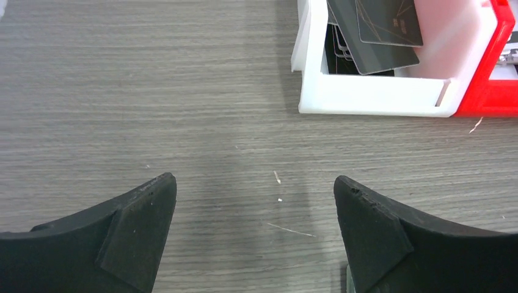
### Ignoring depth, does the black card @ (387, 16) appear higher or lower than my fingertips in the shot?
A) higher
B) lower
A) higher

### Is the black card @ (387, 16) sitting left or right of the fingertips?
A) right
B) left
A) right

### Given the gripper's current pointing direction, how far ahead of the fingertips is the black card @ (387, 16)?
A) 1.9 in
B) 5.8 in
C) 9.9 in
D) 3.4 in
B) 5.8 in

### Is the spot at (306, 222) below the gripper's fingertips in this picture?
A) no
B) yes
B) yes

